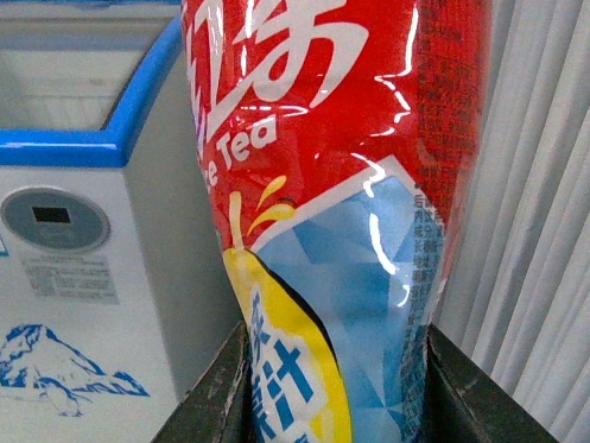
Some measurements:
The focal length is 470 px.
Q1. Compared with the spot at (157, 291), is the spot at (414, 13) farther from the camera?
A1. no

Q2. Given the spot at (539, 252) and the spot at (330, 107), return the one farther from the camera.
A2. the spot at (539, 252)

Q3. How far away does the spot at (342, 216) sit from the point where this was shot?
A3. 6.8 centimeters

Q4. Determine the distance from the spot at (330, 107) to the spot at (342, 216).
A4. 1.6 centimeters

Q5. Looking at this photo, what's the depth of the spot at (222, 217)?
A5. 8.3 centimeters

Q6. Range to the spot at (257, 396)?
A6. 7.7 centimeters

Q7. Measure how far the spot at (414, 13) and the spot at (157, 291) are from each other.
A7. 50.7 centimeters

Q8. distance the spot at (222, 217) and the spot at (539, 252)
A8. 51.1 centimeters

